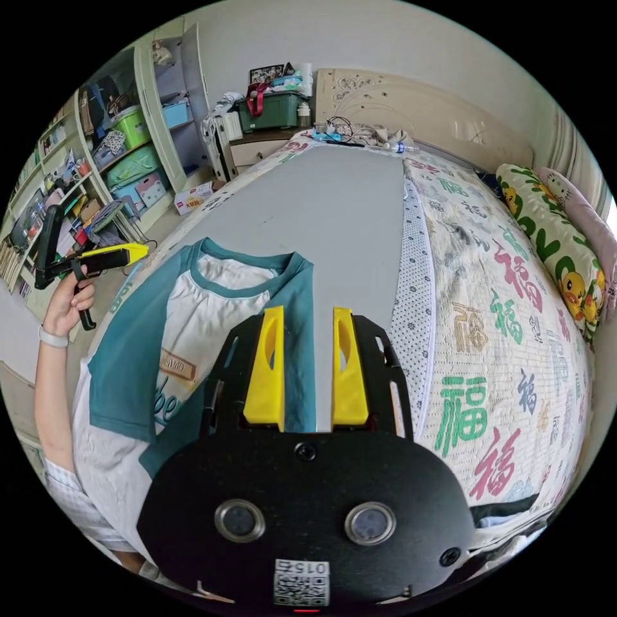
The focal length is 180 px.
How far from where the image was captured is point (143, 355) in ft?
0.73

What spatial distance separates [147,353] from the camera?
0.22m

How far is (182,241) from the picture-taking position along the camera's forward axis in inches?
14.54

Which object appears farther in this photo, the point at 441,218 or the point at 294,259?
the point at 441,218

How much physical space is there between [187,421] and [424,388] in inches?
11.90

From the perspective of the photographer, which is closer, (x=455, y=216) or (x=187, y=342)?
(x=187, y=342)

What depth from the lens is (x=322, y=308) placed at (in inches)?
10.18

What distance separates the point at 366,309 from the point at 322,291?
7.0 cm

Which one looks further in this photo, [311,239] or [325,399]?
[311,239]

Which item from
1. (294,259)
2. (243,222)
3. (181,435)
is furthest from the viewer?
(243,222)

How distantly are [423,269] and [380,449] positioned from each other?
12.85 inches

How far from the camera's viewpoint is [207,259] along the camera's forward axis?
0.30 metres

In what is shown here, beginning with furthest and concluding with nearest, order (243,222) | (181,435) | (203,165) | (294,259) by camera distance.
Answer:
1. (203,165)
2. (243,222)
3. (294,259)
4. (181,435)

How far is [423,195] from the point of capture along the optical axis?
1.484 feet

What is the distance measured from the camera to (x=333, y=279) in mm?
285

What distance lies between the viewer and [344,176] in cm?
49.4

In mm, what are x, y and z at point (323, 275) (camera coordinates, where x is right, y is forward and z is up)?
(29, 288, 64)

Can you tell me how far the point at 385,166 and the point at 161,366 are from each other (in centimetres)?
95.4

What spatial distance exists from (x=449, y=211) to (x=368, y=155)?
532mm

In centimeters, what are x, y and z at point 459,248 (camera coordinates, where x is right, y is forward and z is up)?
(35.8, 31.9, 15.5)

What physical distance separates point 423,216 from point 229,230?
48.1cm

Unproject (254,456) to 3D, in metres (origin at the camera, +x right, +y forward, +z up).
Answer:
(-0.015, 0.044, -0.042)

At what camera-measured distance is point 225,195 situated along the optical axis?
0.50 meters
